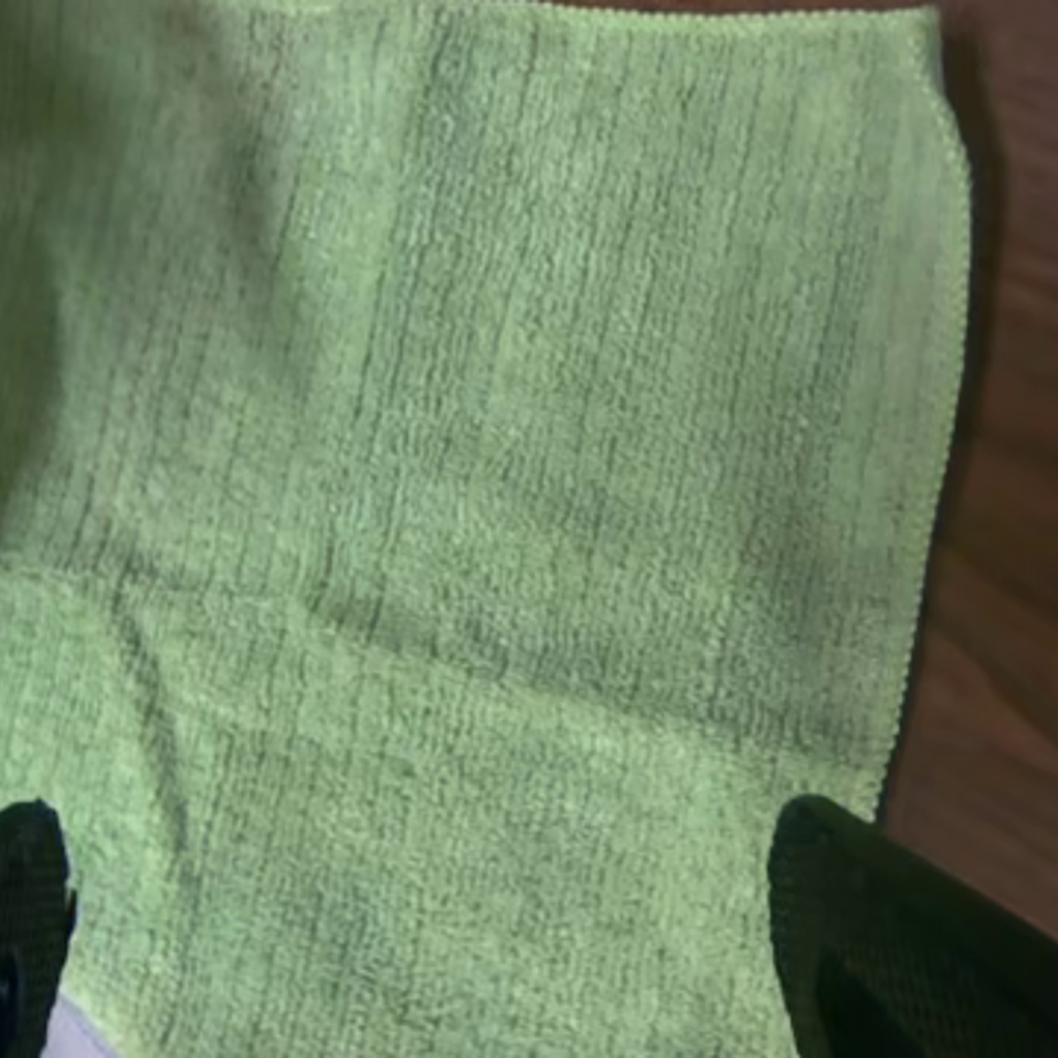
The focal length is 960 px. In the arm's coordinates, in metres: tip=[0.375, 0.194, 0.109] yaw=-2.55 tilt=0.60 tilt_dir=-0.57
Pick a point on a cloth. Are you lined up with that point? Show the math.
Cloth: at (260, 456)
Spot straight below the gripper: (545, 746)
Gap right in the picture ≈ -0.067 m
Gap up in the picture ≈ 0.065 m
Picture right, in the arm's axes = (cos(yaw), sin(yaw)) = (cos(-2.55), sin(-2.55)) = (-0.830, -0.558)
Picture up, in the arm's axes = (-sin(yaw), cos(yaw)) = (0.558, -0.830)
Move = gap right × picture right + gap up × picture up = -0.067 × (-0.830, -0.558) + 0.065 × (0.558, -0.830) = (0.092, -0.017) m
New position = tip + move = (0.375, 0.194) + (0.092, -0.017) = (0.467, 0.177) m
Distance to move = √(0.092² + (-0.017)²) = 0.094 m
Lined up (within 0.02 m)? 0.094 ≥ 0.02, so no
